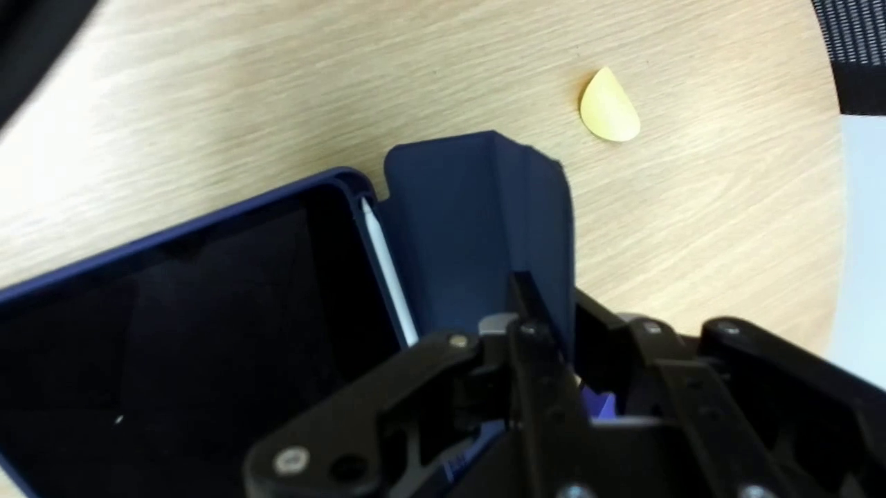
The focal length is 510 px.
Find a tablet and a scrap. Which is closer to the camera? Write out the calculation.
Tablet: at (173, 360), depth: about 25.2 cm
Scrap: at (609, 108), depth: about 33.0 cm
Comparison: 25.2 < 33.0
Closer: tablet
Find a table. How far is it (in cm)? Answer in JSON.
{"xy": [276, 89], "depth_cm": 24.2}
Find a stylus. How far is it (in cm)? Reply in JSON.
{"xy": [389, 270], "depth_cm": 28.7}
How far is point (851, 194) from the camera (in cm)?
52.5
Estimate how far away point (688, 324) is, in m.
0.457
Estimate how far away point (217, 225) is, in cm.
24.4
